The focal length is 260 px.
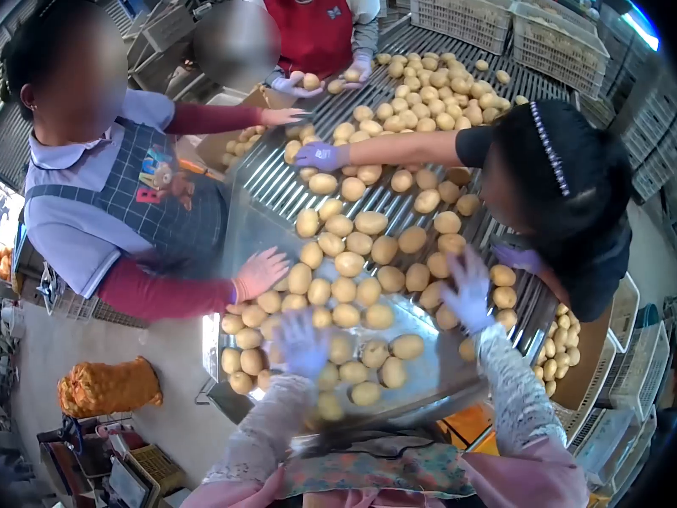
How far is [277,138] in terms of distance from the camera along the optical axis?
785 mm

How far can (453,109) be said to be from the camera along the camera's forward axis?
689 millimetres

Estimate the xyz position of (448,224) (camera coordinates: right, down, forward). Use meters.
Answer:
(0.271, -0.070, 0.598)

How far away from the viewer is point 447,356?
0.541 metres

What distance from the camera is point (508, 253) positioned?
527 mm

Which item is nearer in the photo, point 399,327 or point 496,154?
point 496,154

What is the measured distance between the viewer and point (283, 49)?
0.623 metres

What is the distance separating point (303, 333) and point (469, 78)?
98.3 centimetres

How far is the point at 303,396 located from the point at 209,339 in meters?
0.297

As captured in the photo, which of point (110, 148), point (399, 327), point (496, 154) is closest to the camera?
point (496, 154)

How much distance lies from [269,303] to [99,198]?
45.4 cm

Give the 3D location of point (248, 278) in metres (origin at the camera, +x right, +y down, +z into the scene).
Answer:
(-0.201, 0.055, 0.556)

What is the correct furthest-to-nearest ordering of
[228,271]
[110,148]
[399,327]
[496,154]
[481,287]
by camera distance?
[228,271]
[399,327]
[481,287]
[110,148]
[496,154]

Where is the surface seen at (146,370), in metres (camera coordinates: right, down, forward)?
(-1.183, 0.744, 1.180)

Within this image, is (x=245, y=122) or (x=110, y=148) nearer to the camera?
(x=110, y=148)

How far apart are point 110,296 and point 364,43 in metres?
0.991

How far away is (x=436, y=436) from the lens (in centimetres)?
44.6

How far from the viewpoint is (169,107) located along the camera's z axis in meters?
0.461

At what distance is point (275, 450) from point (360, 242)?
47.5cm

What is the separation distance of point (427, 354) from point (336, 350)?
0.216 meters

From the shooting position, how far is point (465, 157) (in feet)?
1.552

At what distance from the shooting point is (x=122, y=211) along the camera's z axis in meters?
0.332
